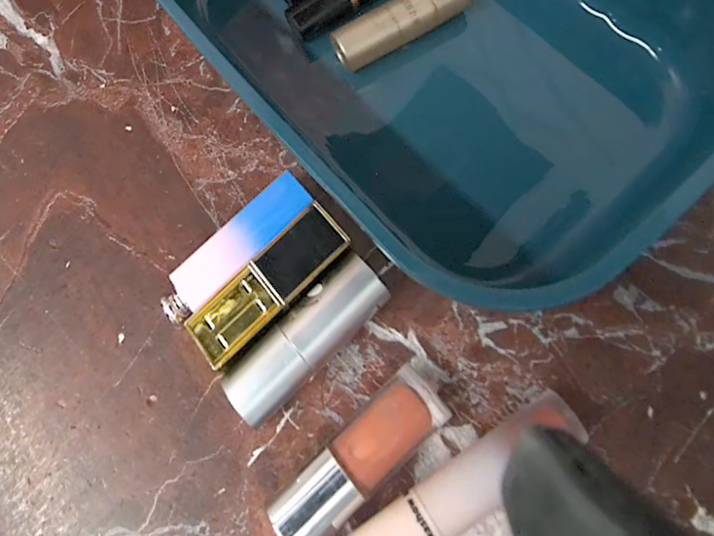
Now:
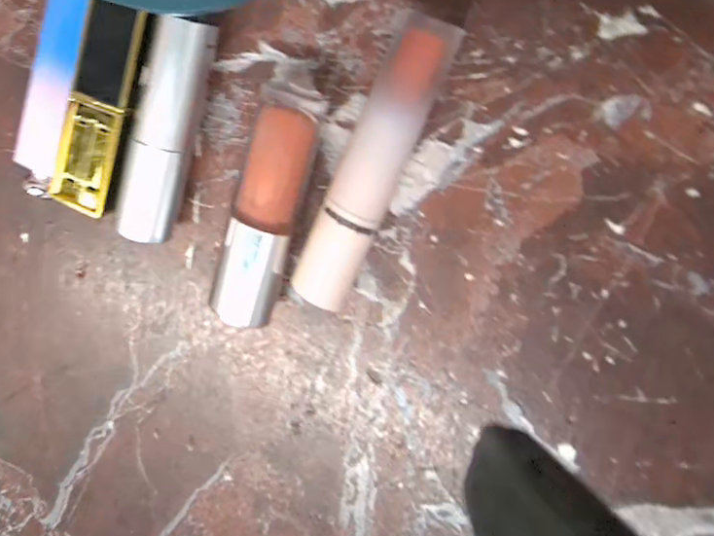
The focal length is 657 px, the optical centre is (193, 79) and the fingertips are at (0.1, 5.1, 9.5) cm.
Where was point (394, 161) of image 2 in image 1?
[484, 503]
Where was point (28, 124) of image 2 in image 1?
[198, 257]
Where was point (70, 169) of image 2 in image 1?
[212, 316]
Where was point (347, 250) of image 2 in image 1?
out of view
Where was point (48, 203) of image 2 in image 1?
[164, 326]
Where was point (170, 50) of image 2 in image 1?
[348, 287]
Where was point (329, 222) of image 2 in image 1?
[406, 513]
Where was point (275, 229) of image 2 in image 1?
[359, 486]
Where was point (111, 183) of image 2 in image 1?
[240, 350]
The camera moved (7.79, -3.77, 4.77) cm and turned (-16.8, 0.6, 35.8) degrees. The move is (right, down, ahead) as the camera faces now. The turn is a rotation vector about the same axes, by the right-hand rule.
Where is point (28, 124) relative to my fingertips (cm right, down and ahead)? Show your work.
Match in image 1: (198, 257)
Lens distortion: small
With the camera's turn undone = (198, 257) rotated by (16.8, -0.6, -35.8) degrees = (234, 39)
Parallax in x = 234 - 28 = 206 px
Pixels from centre = 234 - 193 = 41 px
Depth = (focal length × move right - pixels from centre × move ahead) / parallax = (657 × 7.79 - 41 × 4.77) / 206 = (5118.03 - 195.57) / 206 = 4922.46 / 206 = 23.9 cm
Right of the camera = (x - centre x) × depth / focal length = (28 - 193) × 23.9 / 657 = -6.0 cm
Down from the camera = (y - centre y) × depth / focal length = (124 - 79) × 23.9 / 657 = 1.6 cm
Offset = (right, down, depth) - fingertips = (-6.0, 1.6, 23.9) - (0.1, 5.1, 9.5) = (-6.1, -3.5, 14.4) cm
If I closed now, would that point be between the fingertips? no
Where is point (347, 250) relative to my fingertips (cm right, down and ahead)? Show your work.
Match in image 1: out of view, so can't triangulate
Depth by eye ≈ 20.5 cm
Right of the camera ≈ 4.8 cm
Down from the camera ≈ 5.0 cm
Offset = (right, down, depth) - fingertips = (4.8, 5.0, 20.5) - (0.1, 5.1, 9.5) = (4.7, -0.1, 11.0) cm
If I closed now, would that point be between the fingertips? no
